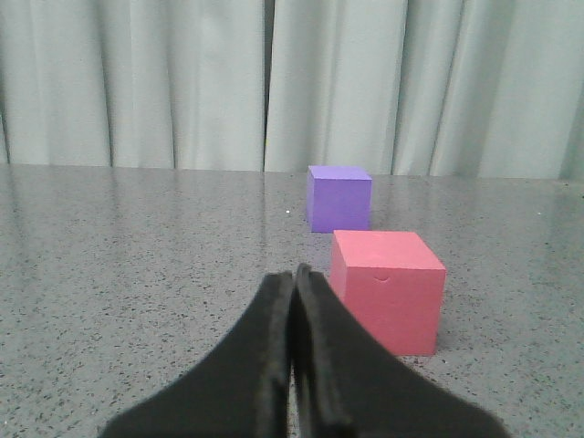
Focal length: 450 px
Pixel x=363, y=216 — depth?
Roughly 18.6 in.

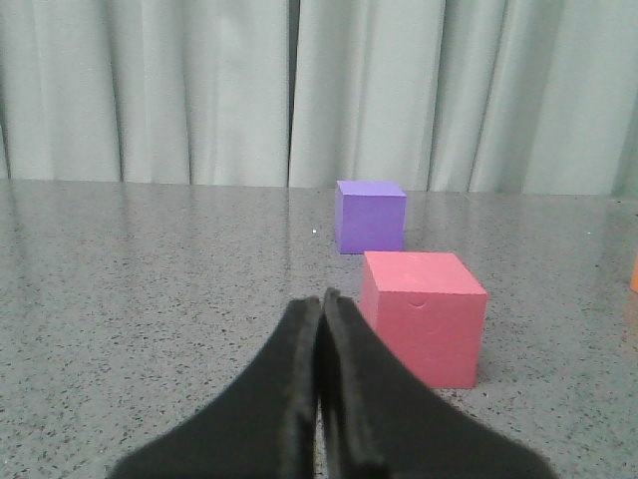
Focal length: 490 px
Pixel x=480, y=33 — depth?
Roughly 26.7 in.

